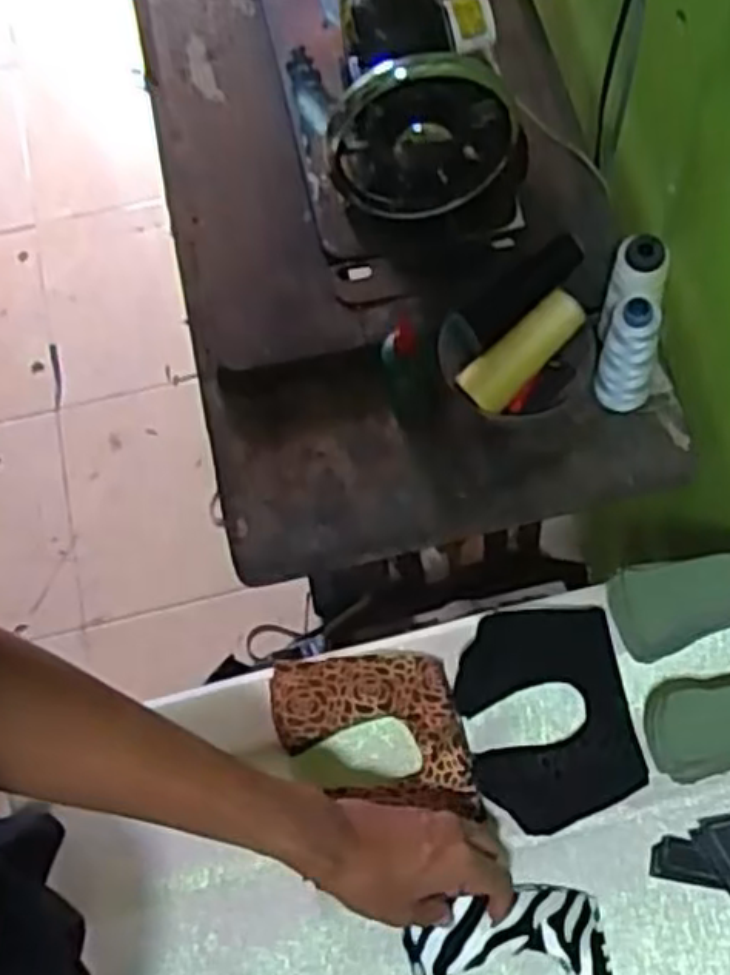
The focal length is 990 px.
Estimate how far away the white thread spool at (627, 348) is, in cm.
78.6
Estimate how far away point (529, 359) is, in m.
0.781
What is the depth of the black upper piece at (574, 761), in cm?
72.8
